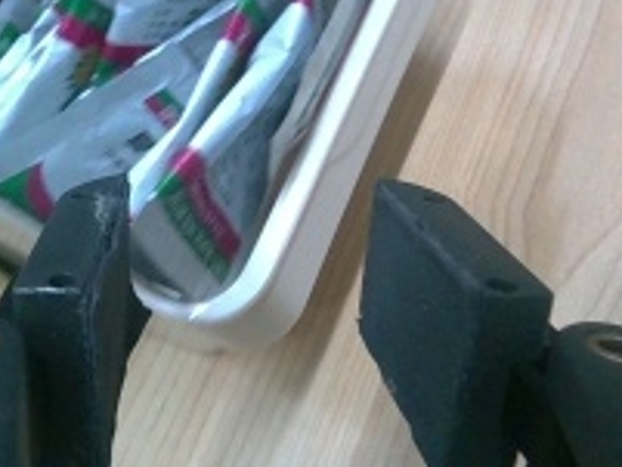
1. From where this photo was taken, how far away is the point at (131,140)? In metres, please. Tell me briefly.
Around 0.168 metres.
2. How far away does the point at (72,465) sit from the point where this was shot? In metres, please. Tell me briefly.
Depth: 0.078 metres.
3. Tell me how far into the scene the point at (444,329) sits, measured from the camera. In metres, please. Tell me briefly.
0.085 metres.
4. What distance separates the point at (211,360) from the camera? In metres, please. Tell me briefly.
0.201 metres or so.
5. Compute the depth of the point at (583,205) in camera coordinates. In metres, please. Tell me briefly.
0.176 metres.
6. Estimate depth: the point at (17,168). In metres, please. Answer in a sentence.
I'd say 0.171 metres.
